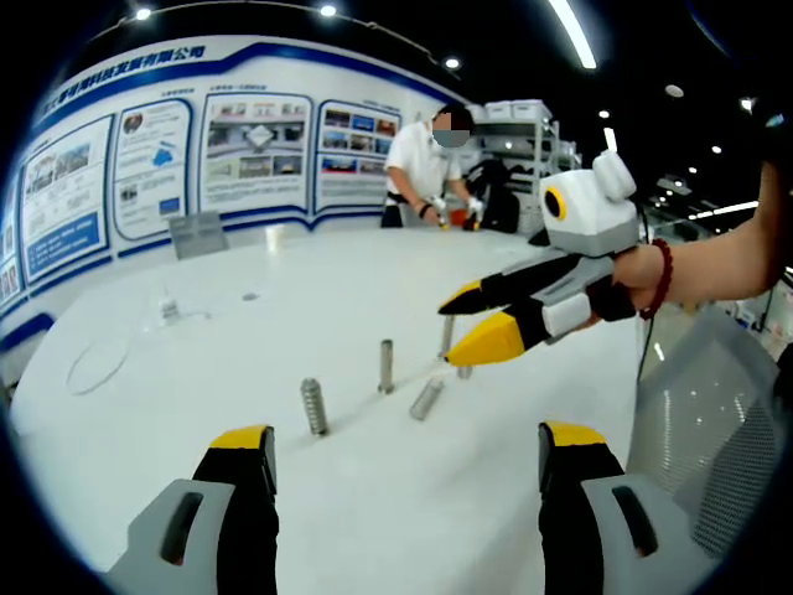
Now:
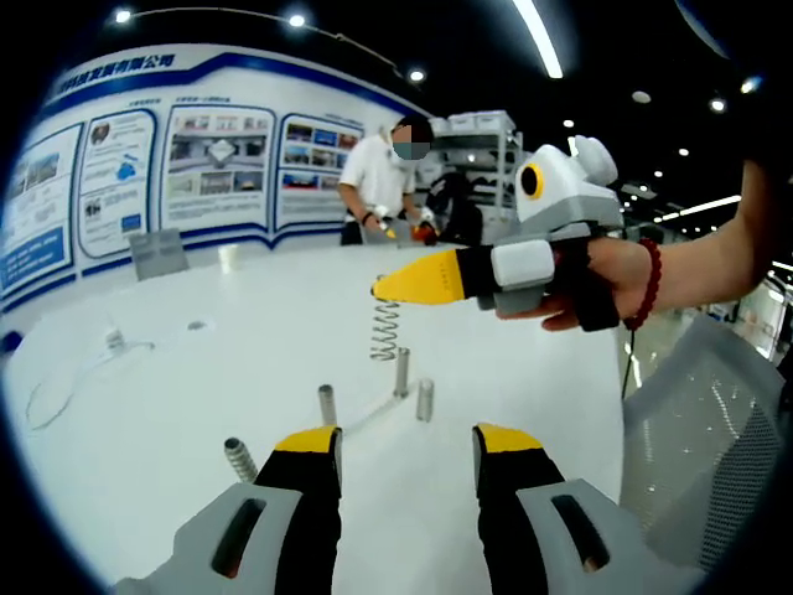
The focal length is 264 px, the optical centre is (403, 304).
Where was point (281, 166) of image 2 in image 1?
[320, 151]
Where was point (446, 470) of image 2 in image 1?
[482, 418]
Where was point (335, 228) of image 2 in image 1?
[374, 211]
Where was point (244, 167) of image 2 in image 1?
[283, 152]
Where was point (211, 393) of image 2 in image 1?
[272, 352]
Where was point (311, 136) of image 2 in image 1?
[349, 122]
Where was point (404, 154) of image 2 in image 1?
[444, 142]
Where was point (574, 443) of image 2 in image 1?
[591, 409]
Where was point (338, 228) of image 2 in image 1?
[378, 211]
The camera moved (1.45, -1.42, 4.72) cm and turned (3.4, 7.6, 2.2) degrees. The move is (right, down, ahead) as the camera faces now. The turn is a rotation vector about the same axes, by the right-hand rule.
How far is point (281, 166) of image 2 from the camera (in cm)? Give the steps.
In image 1: (320, 151)
Lens distortion: too large to triangulate
Depth by eye: about 188.1 cm
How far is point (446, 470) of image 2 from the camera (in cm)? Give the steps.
In image 1: (482, 418)
Lens distortion: too large to triangulate
Depth by eye: about 17.9 cm
